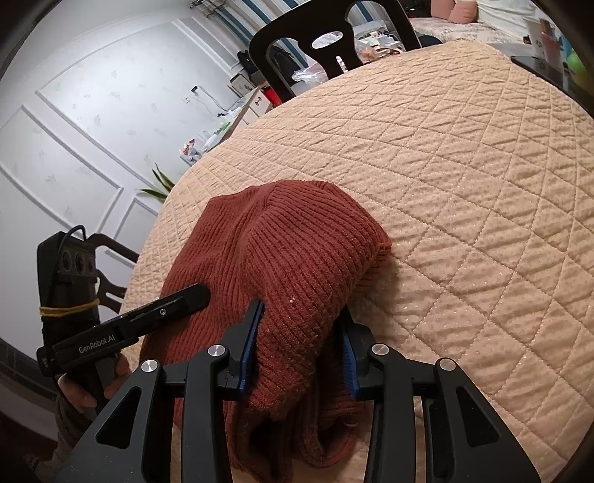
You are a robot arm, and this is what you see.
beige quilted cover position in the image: (464, 186)
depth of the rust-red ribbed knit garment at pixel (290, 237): 4.8 inches.
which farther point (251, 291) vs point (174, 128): Point (174, 128).
